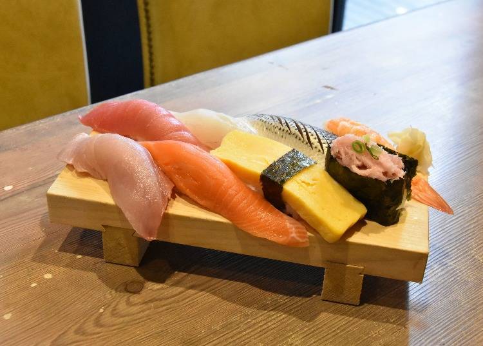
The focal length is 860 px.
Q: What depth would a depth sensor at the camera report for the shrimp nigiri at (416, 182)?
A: about 51.7 cm
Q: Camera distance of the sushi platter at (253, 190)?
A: about 49.6 cm
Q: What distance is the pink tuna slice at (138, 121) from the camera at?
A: about 54.6 cm
